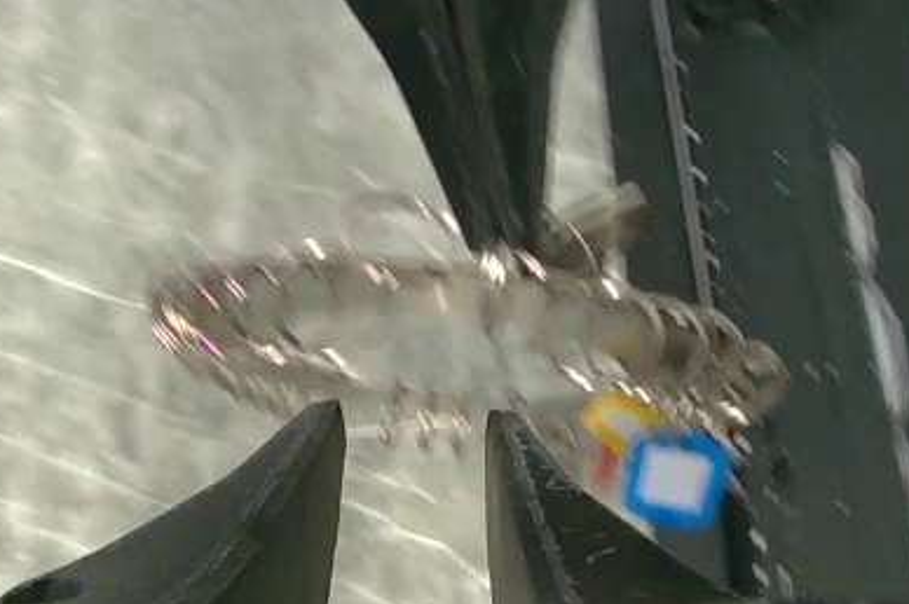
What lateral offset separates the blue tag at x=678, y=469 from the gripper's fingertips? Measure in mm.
Right 57 mm.
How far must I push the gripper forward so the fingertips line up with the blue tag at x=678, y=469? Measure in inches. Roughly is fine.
Around 1 in.
